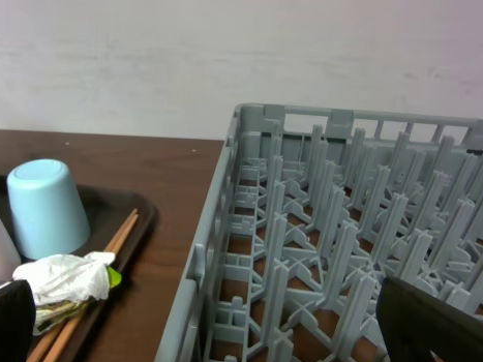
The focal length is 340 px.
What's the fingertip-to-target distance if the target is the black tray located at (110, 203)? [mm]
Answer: approx. 354 millimeters
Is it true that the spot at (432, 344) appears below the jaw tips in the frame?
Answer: yes
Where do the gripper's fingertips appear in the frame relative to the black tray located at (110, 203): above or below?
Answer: below
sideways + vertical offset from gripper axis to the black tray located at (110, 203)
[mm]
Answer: 125 millimeters left, then 127 millimeters down
